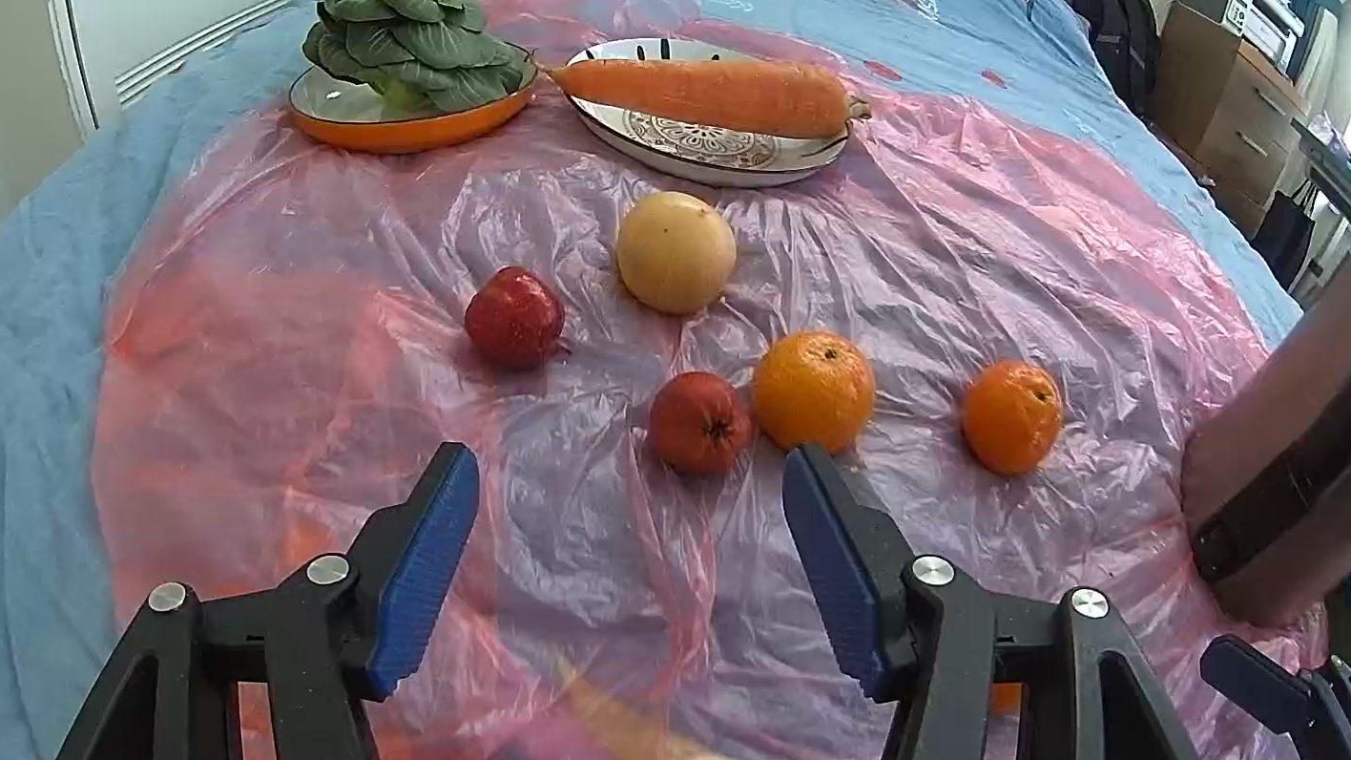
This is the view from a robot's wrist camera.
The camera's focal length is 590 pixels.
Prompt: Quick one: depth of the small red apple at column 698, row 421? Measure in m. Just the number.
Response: 0.18

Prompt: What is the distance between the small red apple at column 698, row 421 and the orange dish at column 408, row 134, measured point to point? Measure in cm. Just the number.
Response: 23

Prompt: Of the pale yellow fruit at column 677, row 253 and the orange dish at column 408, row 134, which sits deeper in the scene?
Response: orange dish

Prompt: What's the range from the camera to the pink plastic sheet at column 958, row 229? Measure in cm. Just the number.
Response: 30

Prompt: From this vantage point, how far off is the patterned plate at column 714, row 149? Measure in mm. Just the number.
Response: 331

